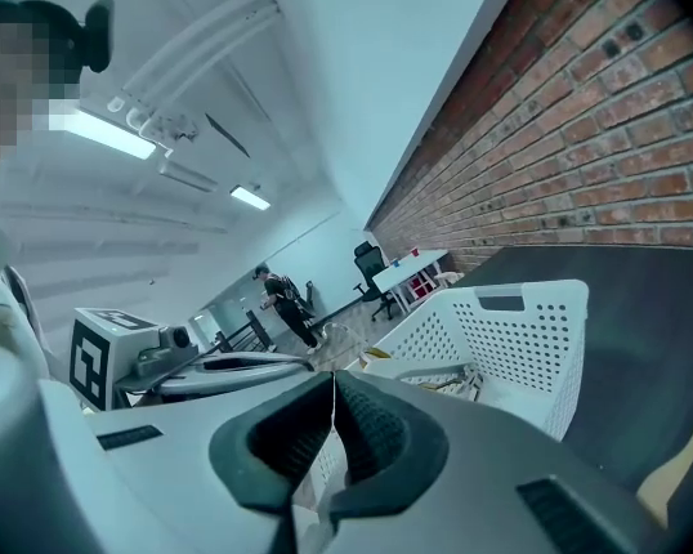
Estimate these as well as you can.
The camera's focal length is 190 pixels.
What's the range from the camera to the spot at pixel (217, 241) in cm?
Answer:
421 cm
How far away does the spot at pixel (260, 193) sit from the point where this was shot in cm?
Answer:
328 cm
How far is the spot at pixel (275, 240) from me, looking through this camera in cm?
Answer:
430 cm
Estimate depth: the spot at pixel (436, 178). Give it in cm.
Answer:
104 cm
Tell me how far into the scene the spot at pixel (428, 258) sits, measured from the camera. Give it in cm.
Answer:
156 cm
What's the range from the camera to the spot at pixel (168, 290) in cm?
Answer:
366 cm
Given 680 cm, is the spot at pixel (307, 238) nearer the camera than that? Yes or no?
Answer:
yes
